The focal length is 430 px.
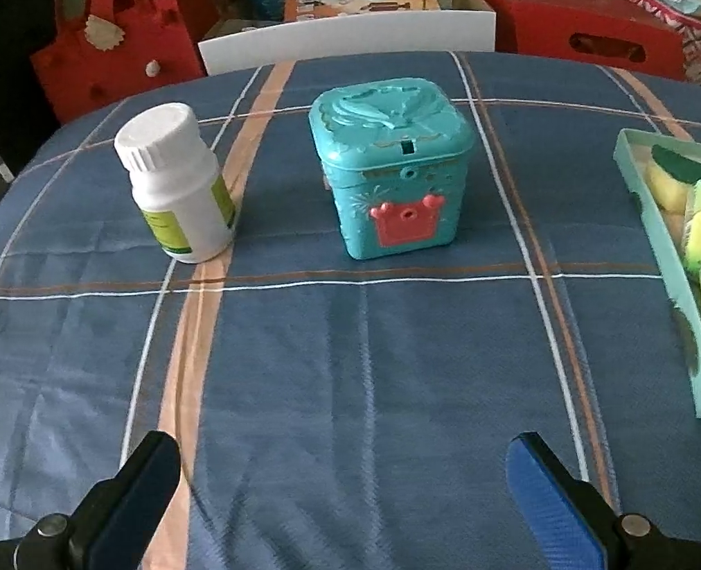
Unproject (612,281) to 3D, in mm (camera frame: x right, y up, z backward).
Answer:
(164, 5, -230)

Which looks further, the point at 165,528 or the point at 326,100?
the point at 326,100

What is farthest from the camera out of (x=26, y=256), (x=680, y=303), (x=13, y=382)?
(x=26, y=256)

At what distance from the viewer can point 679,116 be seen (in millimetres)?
351

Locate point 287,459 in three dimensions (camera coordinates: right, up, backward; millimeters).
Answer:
(-30, -83, -189)

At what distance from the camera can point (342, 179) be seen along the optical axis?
0.687ft

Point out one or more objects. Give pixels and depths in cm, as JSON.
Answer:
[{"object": "teal toy box", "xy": [395, 166], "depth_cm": 20.1}, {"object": "white pill bottle", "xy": [176, 183], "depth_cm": 23.1}]

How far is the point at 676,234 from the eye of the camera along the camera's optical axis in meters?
0.23

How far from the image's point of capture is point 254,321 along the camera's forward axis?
24.3 centimetres

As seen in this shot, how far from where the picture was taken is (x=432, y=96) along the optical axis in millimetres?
221

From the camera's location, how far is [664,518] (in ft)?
0.46

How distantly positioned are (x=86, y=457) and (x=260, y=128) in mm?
309

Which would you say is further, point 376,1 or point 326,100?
point 376,1

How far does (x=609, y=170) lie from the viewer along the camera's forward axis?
0.29m

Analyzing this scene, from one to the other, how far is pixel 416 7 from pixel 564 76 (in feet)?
0.82

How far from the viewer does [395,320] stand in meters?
0.23

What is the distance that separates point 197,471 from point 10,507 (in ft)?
0.47

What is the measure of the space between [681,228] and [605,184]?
0.244 ft
